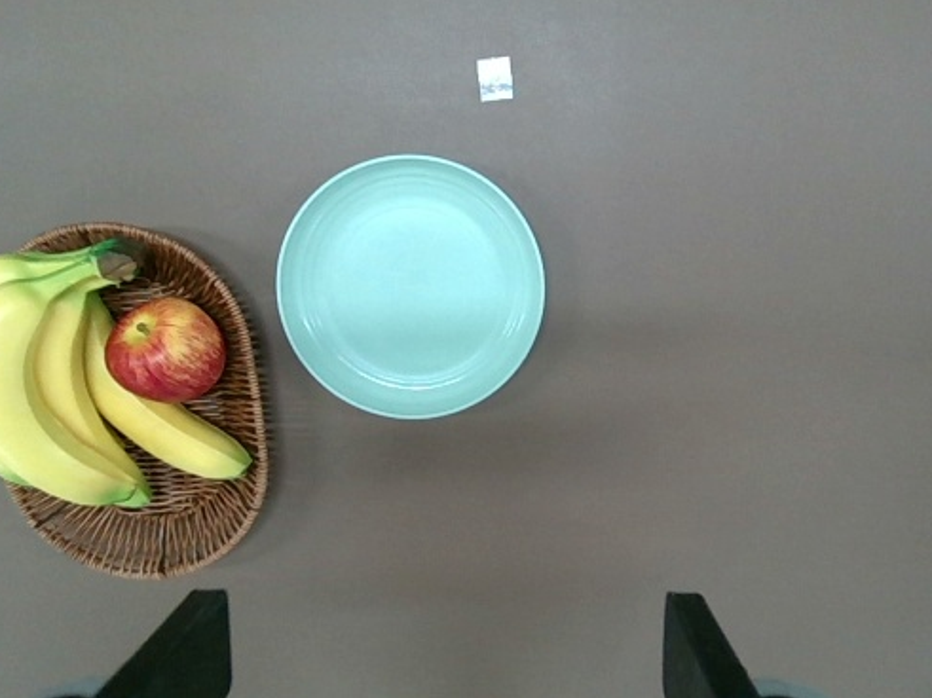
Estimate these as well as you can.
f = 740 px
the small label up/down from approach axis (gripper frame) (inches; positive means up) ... 8.4
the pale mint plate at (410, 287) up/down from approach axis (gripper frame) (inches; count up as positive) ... 2.4
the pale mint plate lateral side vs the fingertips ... left
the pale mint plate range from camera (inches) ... 22.2
